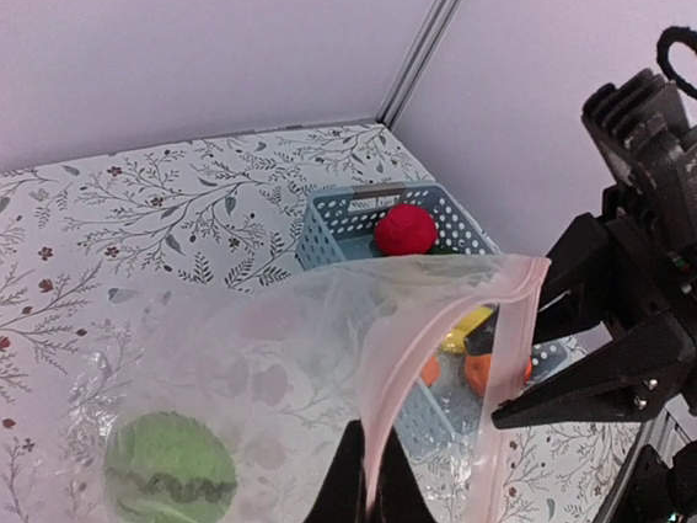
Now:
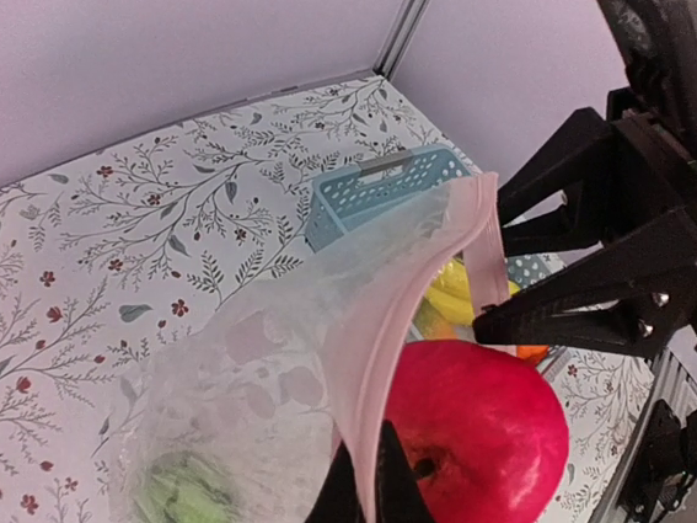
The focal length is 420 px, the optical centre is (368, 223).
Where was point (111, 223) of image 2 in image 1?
[113, 215]
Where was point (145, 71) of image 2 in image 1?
[165, 86]
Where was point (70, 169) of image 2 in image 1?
[83, 164]
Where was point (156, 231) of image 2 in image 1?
[155, 229]
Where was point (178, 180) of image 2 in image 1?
[182, 188]
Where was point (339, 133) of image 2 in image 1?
[338, 169]
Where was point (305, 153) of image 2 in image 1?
[303, 181]
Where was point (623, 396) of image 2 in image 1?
[608, 438]
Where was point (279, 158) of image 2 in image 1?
[278, 182]
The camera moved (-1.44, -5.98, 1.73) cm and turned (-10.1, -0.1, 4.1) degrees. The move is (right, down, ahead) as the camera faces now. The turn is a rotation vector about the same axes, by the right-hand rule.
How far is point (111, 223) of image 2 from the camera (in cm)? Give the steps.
Same point in image 1: (113, 215)
Lens distortion: too large to triangulate
Depth: about 38.6 cm
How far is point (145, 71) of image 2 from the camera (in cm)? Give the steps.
Same point in image 1: (165, 86)
Lens distortion: too large to triangulate
Depth: about 42.0 cm
